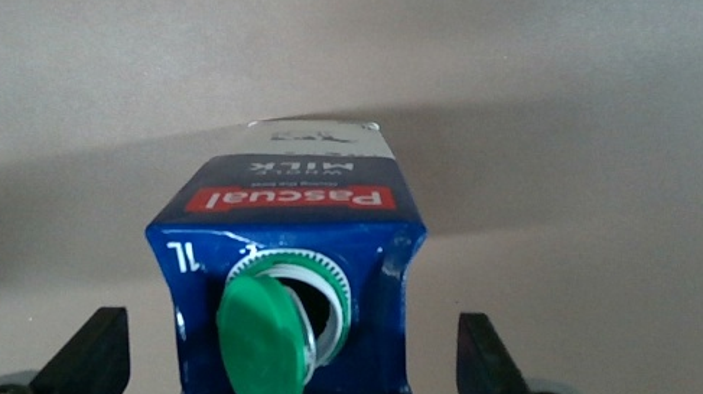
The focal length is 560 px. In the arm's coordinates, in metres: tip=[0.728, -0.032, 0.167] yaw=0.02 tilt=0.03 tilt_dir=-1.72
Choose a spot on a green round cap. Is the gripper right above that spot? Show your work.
Green round cap: pixel (262, 328)
Where the gripper would land: (294, 343)
Gap right in the image ≈ -0.004 m
Gap up in the image ≈ 0.023 m
Image right, in the arm's axes = (cos(yaw), sin(yaw)) = (cos(0.02), sin(0.02)) = (1.000, 0.020)
Image up, in the arm's axes = (-sin(yaw), cos(yaw)) = (-0.020, 1.000)
Move = gap right × image right + gap up × image up = -0.004 × (1.000, 0.020) + 0.023 × (-0.020, 1.000) = (-0.004, 0.023) m
Goal = tip + move = (0.728, -0.032) + (-0.004, 0.023) = (0.724, -0.009) m
Length of the move = √((-0.004)² + 0.023²) = 0.023 m
Lined up (within 0.02 m)? 0.023 ≥ 0.02, so no
